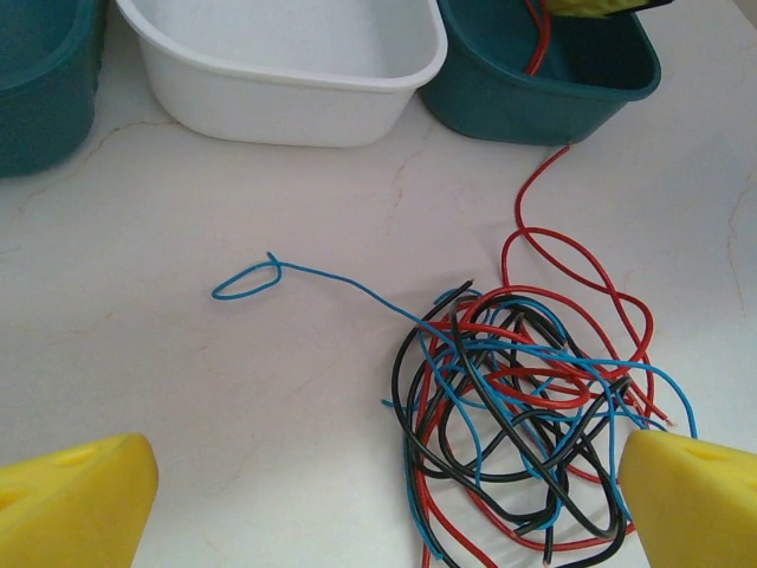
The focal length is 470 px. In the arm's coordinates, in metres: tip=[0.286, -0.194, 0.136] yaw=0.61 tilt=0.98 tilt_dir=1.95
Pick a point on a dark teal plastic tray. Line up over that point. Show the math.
Dark teal plastic tray: pixel (43, 124)
Spot straight below the gripper: (294, 495)
Offset right in the picture ≈ -0.121 m
Offset up in the picture ≈ 0.134 m
Picture right, in the arm's axes = (cos(yaw), sin(yaw)) = (cos(0.61), sin(0.61)) = (0.820, 0.573)
Picture up, in the arm's axes = (-sin(yaw), cos(yaw)) = (-0.573, 0.820)
Move = offset right · picture right + offset up · picture up = -0.121 · (0.820, 0.573) + 0.134 · (-0.573, 0.820) = (-0.176, 0.041) m
Target = tip + move = (0.286, -0.194) + (-0.176, 0.041) = (0.110, -0.153) m
Length of the move = √((-0.176)² + 0.041²) = 0.181 m
Lined up to begin with (within 0.02 m)? 0.181 ≥ 0.02, so no
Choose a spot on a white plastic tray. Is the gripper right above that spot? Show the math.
White plastic tray: pixel (285, 71)
Spot straight below the gripper: (294, 495)
Offset right in the picture ≈ -0.029 m
Offset up in the picture ≈ 0.168 m
Picture right, in the arm's axes = (cos(yaw), sin(yaw)) = (cos(0.61), sin(0.61)) = (0.820, 0.573)
Picture up, in the arm's axes = (-sin(yaw), cos(yaw)) = (-0.573, 0.820)
Move = offset right · picture right + offset up · picture up = -0.029 · (0.820, 0.573) + 0.168 · (-0.573, 0.820) = (-0.120, 0.121) m
Target = tip + move = (0.286, -0.194) + (-0.120, 0.121) = (0.166, -0.073) m
Length of the move = √((-0.120)² + 0.121²) = 0.170 m
Lined up (within 0.02 m)? 0.170 ≥ 0.02, so no
